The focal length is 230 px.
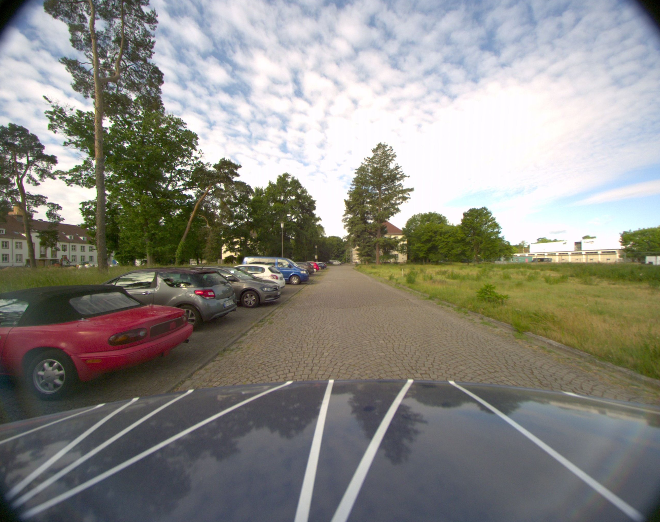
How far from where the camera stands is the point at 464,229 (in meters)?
45.1

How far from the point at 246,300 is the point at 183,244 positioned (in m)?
37.1

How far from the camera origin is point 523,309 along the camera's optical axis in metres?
7.02

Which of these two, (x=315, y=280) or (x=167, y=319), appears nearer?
(x=167, y=319)

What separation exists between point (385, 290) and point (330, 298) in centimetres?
428

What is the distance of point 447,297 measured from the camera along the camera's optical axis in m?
9.04

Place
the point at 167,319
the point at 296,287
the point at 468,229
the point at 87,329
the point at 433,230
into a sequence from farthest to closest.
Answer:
the point at 433,230, the point at 468,229, the point at 296,287, the point at 167,319, the point at 87,329

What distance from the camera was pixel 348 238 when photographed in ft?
203

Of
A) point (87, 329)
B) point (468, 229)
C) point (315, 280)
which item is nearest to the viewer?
point (87, 329)

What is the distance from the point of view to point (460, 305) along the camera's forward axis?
811 centimetres

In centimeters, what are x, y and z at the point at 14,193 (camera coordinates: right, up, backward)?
(-4616, 984, -3473)

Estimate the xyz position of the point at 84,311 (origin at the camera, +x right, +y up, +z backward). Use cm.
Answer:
(-347, -71, -334)

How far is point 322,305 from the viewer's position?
9.04m

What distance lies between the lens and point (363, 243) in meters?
58.3

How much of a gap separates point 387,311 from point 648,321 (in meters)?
6.67

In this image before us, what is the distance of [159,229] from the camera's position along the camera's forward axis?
124 ft

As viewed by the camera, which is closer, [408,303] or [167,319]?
[167,319]

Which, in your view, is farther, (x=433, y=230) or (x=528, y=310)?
(x=433, y=230)

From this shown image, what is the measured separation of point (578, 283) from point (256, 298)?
1914 centimetres

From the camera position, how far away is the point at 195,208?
38.9m

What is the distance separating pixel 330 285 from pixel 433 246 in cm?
5096

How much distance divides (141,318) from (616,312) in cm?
1248

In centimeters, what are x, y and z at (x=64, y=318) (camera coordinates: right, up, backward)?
(-348, -75, -309)
